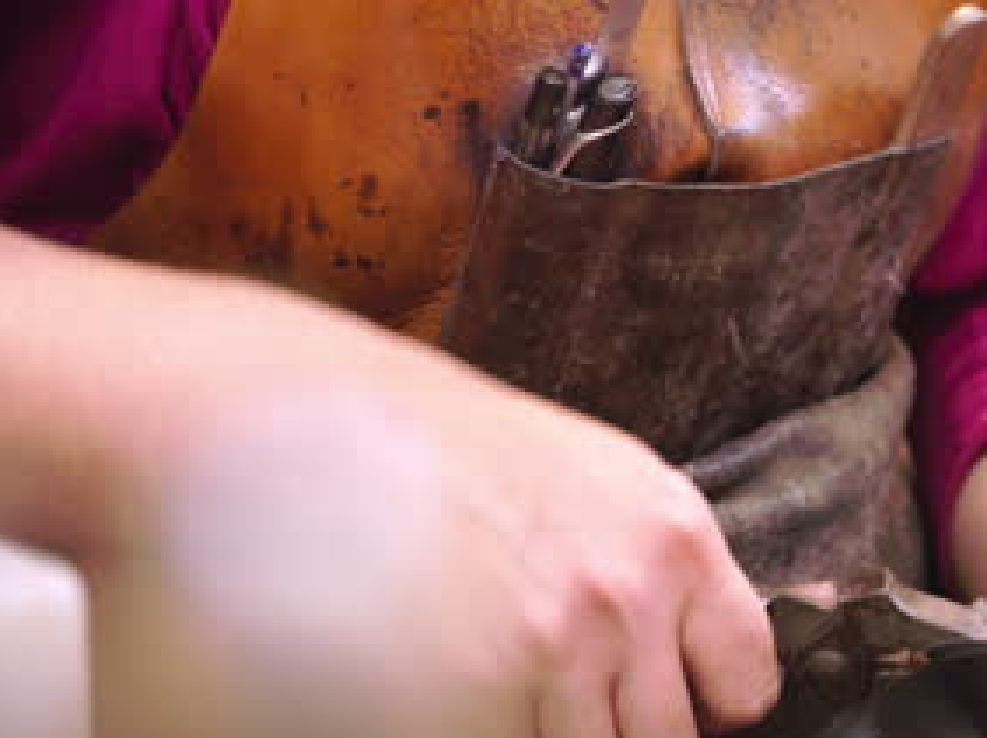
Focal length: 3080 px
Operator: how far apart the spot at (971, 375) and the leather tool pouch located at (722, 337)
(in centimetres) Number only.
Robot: 20.1
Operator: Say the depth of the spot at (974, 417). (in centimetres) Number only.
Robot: 125.4
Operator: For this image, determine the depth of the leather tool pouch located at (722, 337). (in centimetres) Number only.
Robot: 109.9
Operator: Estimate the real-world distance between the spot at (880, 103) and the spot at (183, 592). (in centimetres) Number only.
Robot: 50.3
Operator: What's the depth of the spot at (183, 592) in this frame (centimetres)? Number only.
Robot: 67.7
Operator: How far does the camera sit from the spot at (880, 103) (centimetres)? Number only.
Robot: 112.6
